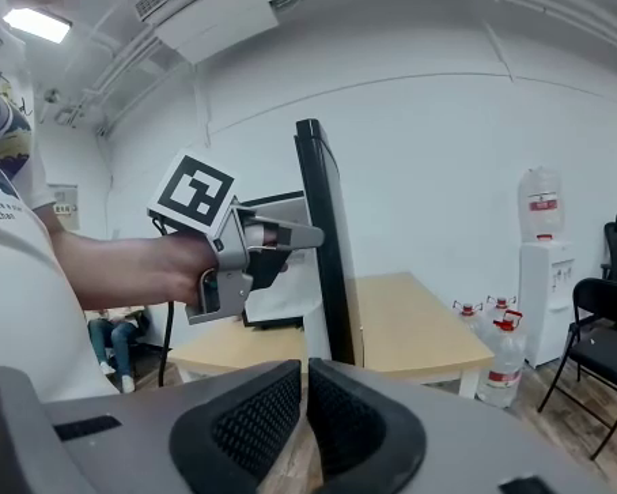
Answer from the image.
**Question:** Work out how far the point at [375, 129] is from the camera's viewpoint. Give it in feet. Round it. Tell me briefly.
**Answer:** Around 4 ft.

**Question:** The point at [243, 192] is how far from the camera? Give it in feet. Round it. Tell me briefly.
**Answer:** Somewhere near 5 ft.

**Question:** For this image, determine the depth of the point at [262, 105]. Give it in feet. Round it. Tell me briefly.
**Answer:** It's about 5 ft away.

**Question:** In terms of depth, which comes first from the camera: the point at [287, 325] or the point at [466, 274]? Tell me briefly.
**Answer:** Going with the point at [287, 325].

